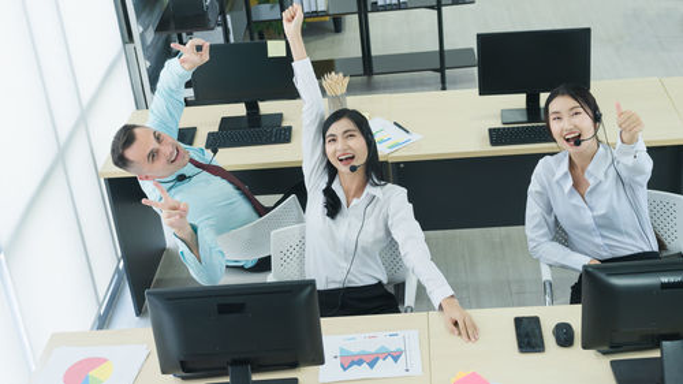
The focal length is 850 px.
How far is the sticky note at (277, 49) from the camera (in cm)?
394.7
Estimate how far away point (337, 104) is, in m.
3.93
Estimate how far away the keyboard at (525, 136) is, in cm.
374.2
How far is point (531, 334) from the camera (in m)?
2.63
